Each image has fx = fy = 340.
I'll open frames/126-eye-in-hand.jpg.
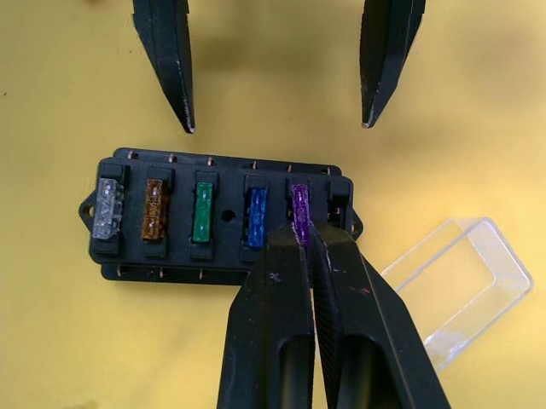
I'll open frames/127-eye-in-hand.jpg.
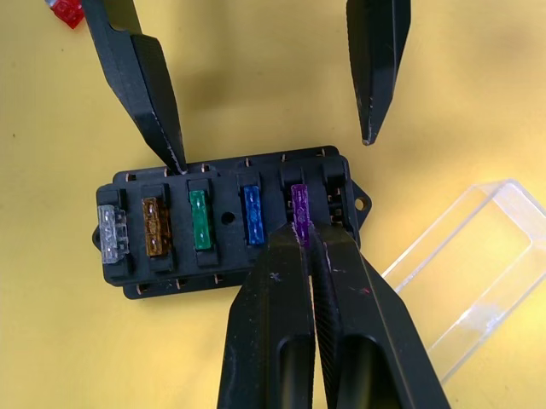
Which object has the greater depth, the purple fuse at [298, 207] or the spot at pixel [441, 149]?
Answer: The spot at pixel [441, 149]
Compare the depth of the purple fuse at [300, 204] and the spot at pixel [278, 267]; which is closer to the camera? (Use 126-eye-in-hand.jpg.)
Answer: The spot at pixel [278, 267]
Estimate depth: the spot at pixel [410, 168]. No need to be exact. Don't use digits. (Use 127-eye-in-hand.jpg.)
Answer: Fifteen centimetres
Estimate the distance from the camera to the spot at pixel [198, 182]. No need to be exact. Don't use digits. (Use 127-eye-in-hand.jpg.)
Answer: Eleven centimetres
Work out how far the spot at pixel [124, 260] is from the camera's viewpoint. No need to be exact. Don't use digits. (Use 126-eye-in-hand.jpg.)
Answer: Eleven centimetres
